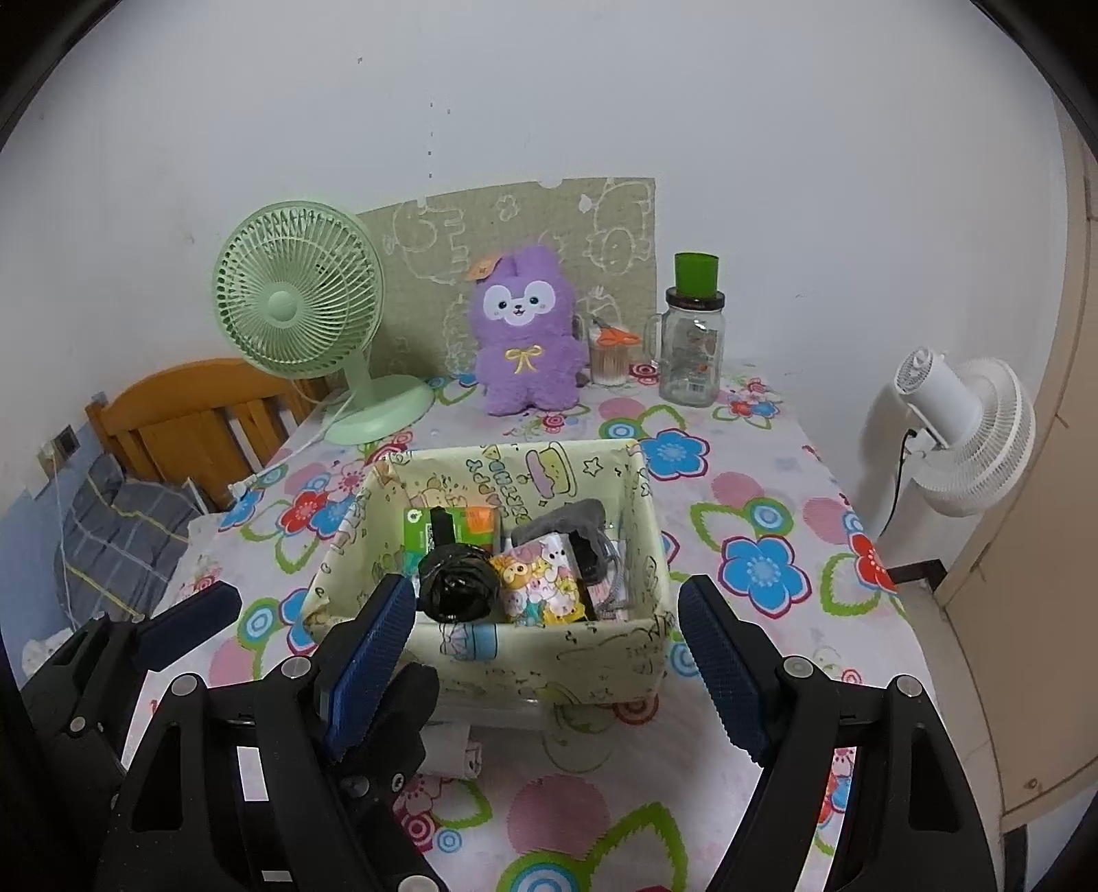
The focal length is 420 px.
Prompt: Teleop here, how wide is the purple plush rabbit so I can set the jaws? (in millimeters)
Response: 119mm.

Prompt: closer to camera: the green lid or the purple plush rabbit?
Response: The green lid.

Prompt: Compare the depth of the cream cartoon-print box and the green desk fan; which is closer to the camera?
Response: The cream cartoon-print box.

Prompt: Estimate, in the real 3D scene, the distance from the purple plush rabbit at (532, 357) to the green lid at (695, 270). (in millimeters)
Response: 218mm.

